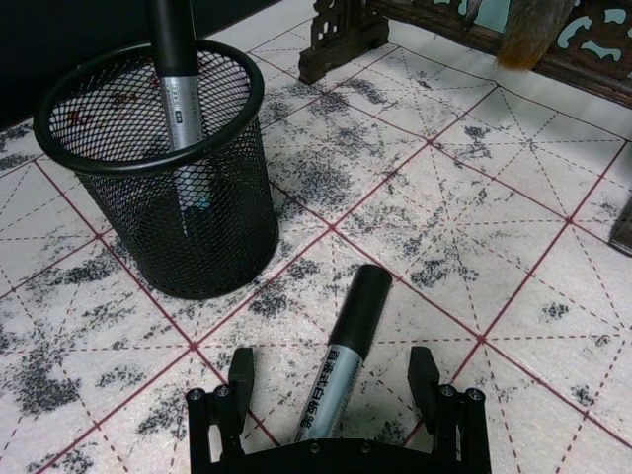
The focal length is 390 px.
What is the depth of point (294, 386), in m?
0.180
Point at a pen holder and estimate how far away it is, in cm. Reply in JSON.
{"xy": [198, 232], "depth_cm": 16.9}
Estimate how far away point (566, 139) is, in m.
0.275
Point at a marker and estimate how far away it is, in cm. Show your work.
Location: (354, 328)
Edges: (327, 351), (362, 363)
Apparent span = sqrt((362 - 327)^2 + (363 - 351)^2) = 37 px
Real span ≈ 1.6 cm
Depth = focal length * real span / apparent span = 390 * 1.6 / 37 = 16.9 cm
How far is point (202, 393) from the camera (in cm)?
13.7
